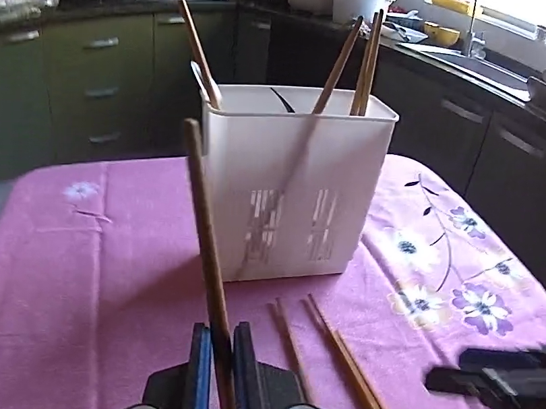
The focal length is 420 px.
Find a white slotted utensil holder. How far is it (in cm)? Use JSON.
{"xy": [294, 191], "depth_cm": 30.9}
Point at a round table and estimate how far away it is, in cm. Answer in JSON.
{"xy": [62, 306], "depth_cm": 33.0}
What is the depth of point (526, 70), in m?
1.07
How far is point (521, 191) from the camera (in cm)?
75.9
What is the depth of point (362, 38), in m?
1.09
